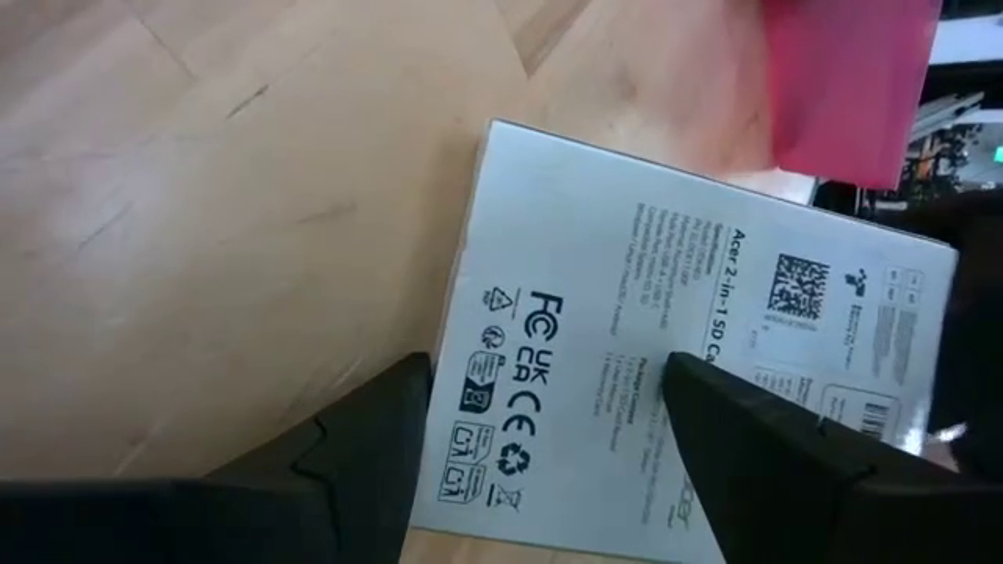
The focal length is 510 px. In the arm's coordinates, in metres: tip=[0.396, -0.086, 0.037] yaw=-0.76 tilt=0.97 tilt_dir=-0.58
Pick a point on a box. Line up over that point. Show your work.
Box: at (632, 260)
Spot straight below the gripper: (552, 374)
Offset right in the image: about 0.008 m
Offset up in the image: about 0.025 m
Image right, in the arm's axes = (cos(yaw), sin(yaw)) = (cos(-0.76), sin(-0.76)) = (0.725, -0.689)
Image up, in the arm's axes = (-sin(yaw), cos(yaw)) = (0.689, 0.725)
Move = offset right * image right + offset up * image up = 0.008 * (0.725, -0.689) + 0.025 * (0.689, 0.725) = (0.023, 0.013) m
Goal = tip + move = (0.396, -0.086) + (0.023, 0.013) = (0.419, -0.073) m
Length of the move = sqrt(0.023^2 + 0.013^2) = 0.026 m
Already lined up (within 0.02 m)? 0.026 >= 0.02, so no
